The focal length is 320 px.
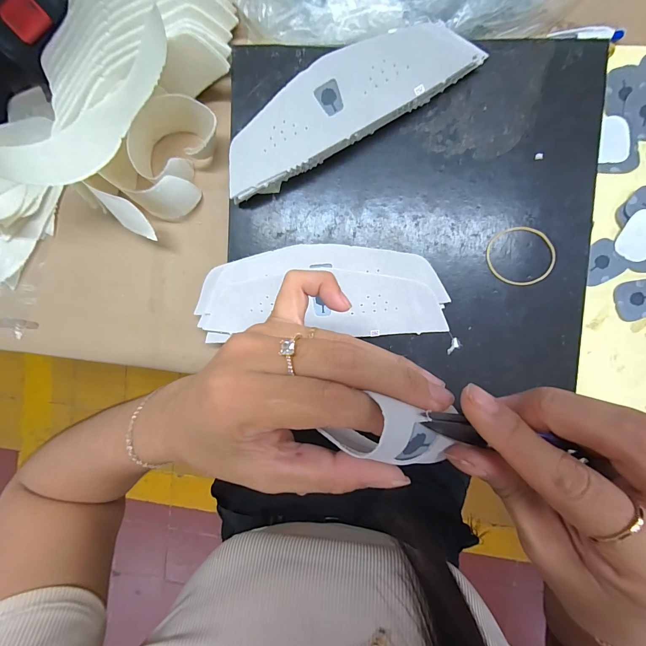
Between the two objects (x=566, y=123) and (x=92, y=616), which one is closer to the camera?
(x=92, y=616)

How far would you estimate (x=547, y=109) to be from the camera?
24.8cm

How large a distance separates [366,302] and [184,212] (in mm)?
190

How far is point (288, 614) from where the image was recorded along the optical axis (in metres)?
0.19

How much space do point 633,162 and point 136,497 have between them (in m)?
1.43

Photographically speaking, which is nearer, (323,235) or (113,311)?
(323,235)

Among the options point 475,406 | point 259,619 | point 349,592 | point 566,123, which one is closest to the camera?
point 475,406

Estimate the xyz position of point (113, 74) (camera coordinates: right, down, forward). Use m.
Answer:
(-0.175, -0.208, 0.264)

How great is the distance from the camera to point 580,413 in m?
0.11

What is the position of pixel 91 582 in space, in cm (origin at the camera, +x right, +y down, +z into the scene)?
(-16.2, 18.2, 22.2)

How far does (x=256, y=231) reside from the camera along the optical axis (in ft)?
0.92

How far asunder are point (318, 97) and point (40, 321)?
347 millimetres

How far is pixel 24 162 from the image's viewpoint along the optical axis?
0.23 meters

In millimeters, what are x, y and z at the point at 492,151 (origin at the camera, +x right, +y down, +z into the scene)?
(137, -138, 255)

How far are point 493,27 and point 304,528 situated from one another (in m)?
0.49

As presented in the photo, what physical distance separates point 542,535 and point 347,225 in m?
0.23

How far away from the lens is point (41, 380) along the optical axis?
1.10 meters

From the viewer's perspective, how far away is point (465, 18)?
250 mm

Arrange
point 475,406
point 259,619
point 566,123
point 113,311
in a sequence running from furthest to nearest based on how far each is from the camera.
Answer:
1. point 113,311
2. point 566,123
3. point 259,619
4. point 475,406

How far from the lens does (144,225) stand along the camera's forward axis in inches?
10.67

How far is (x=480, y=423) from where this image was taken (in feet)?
0.40

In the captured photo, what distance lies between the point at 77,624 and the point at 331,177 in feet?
1.13

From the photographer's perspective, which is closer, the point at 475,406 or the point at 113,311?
the point at 475,406
